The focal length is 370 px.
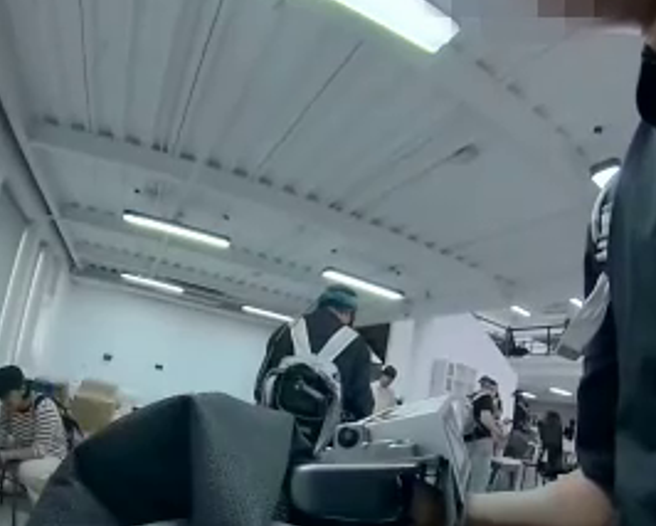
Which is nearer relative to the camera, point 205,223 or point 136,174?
point 136,174

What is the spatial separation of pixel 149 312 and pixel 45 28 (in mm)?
3591

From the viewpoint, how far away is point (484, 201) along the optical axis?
3.011m

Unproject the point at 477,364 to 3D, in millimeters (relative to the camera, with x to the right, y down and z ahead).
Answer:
(2256, 1411, 5516)

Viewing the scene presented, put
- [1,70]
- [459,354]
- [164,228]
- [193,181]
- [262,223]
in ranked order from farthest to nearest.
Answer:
[459,354]
[262,223]
[164,228]
[193,181]
[1,70]

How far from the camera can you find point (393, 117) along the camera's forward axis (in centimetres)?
229.8

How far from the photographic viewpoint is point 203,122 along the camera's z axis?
2423 mm

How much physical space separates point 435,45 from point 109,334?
4.459 metres

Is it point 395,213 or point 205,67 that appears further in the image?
point 395,213

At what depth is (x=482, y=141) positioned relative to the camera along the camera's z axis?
2.389m

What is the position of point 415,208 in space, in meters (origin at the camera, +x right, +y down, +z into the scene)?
(0.738, -0.458, 3.295)

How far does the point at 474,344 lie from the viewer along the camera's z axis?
5559 mm

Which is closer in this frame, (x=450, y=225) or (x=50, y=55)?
(x=50, y=55)

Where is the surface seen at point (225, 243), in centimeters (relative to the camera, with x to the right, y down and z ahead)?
(-99.2, -21.5, 362.6)

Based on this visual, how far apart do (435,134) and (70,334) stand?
4.411m

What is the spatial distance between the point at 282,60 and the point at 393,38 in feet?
1.977

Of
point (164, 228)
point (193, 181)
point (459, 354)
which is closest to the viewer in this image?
point (193, 181)

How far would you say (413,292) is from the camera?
4.833 metres

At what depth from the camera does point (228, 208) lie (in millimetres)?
3642

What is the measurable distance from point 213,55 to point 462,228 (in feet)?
8.234

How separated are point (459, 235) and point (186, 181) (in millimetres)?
2473

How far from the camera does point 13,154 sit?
232.9 centimetres

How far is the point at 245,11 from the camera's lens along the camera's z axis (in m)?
1.626
